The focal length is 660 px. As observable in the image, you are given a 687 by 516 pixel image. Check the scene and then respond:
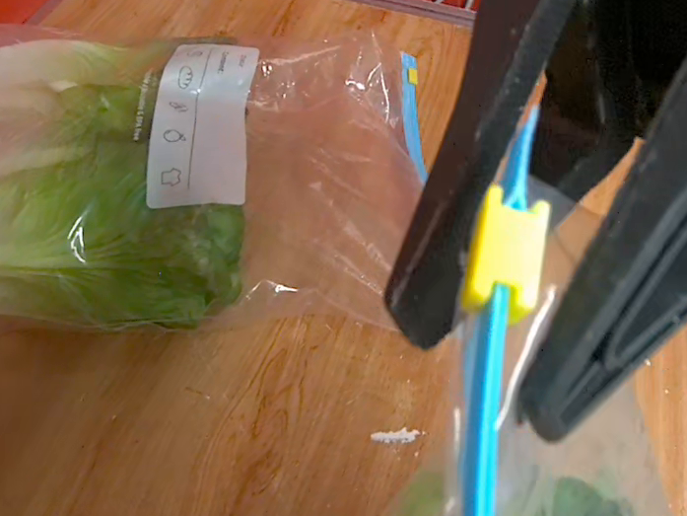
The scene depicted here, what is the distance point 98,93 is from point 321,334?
0.636 ft

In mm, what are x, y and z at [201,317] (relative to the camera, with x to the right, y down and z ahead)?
(-79, 31, 426)

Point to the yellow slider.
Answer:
(504, 254)

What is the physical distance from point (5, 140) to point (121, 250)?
0.109m

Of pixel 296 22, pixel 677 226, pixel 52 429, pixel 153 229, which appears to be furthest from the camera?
pixel 296 22

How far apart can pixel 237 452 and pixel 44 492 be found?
100mm

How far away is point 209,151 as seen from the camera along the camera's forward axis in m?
0.412

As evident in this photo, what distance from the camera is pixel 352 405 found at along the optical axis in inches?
16.70

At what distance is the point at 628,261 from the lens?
93mm

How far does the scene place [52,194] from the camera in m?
0.408

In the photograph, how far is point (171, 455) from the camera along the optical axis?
42.1 centimetres

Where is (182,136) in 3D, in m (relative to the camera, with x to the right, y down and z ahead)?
(-0.089, -0.068, 0.412)

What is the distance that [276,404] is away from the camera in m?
0.431

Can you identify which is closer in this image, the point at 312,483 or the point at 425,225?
the point at 425,225

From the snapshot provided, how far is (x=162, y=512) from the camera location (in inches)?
15.92

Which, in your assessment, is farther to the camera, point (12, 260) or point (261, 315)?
point (261, 315)

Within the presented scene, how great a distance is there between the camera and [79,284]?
0.406 metres

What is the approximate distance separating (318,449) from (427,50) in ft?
1.148
